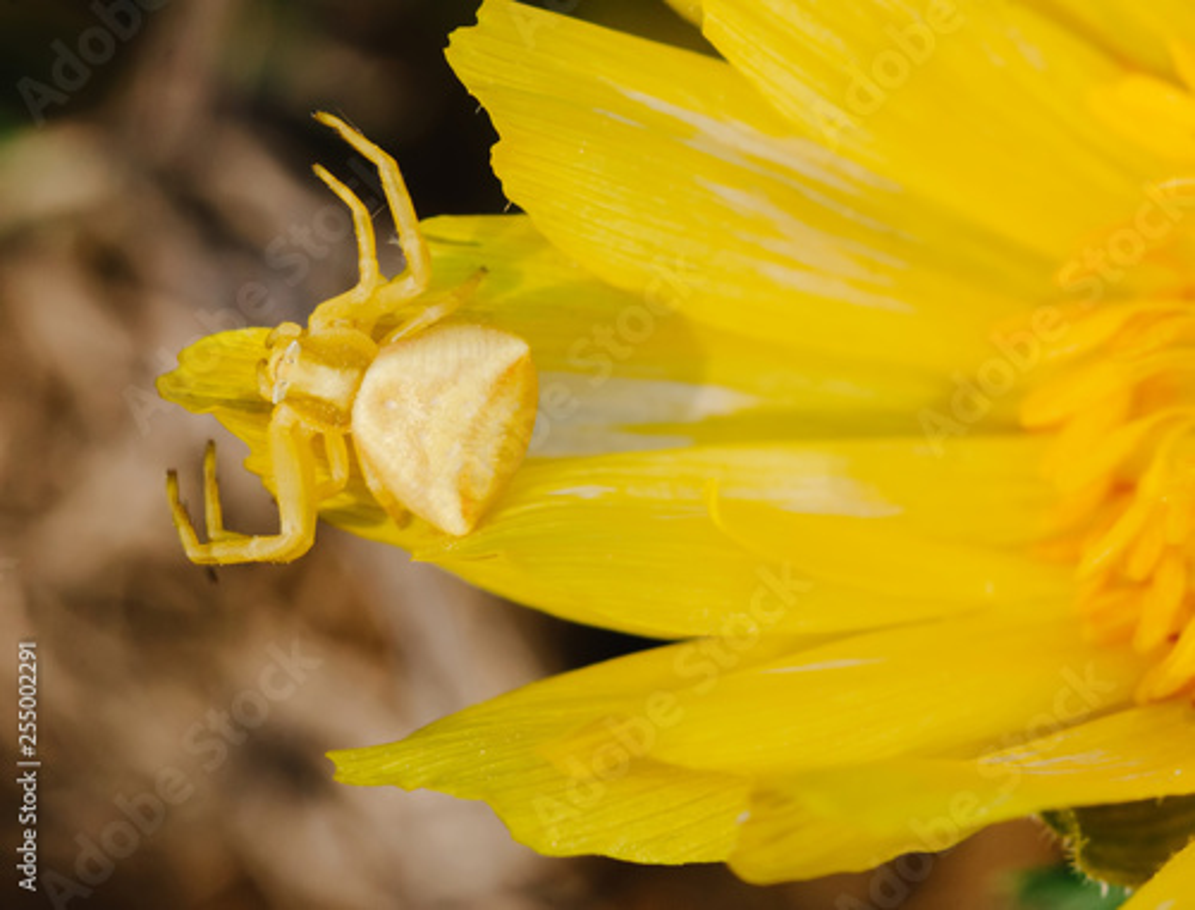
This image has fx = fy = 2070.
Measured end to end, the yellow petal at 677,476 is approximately 0.025 m.
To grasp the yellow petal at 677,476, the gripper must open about 0.008 m.
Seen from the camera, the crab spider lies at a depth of 0.061 m.
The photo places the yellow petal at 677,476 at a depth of 0.057 m.
